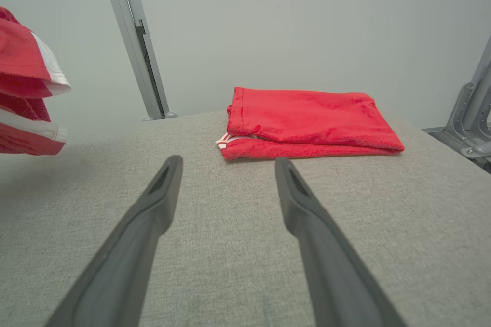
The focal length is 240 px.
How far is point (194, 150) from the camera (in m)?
0.304
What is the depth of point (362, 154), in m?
0.269
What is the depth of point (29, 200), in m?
0.254
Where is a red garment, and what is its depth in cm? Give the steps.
Pixel: (287, 124)
Endpoints: (227, 123), (383, 118)
Size in the image = sqrt((383 - 227)^2 + (123 - 118)^2) = 156 px
Real size: about 19.6 cm
Depth = focal length * real size / size in the image = 240 * 19.6 / 156 = 30.2 cm
